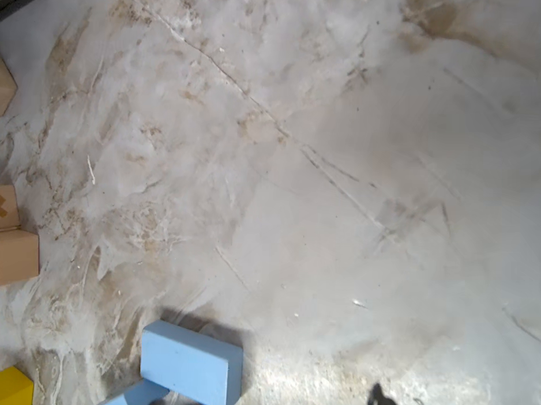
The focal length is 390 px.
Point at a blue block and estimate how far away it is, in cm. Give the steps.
Position in the image: (190, 363)
Edges: (181, 393), (201, 335)
Span in the image = √((201 - 181)² + (393 - 335)²) = 61 px
Physical span ≈ 3.2 cm
Depth = focal length · physical span / span in the image = 390 · 3.2 / 61 = 20.5 cm
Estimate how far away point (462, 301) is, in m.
0.160
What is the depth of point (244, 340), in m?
0.210
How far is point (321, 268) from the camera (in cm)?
18.7
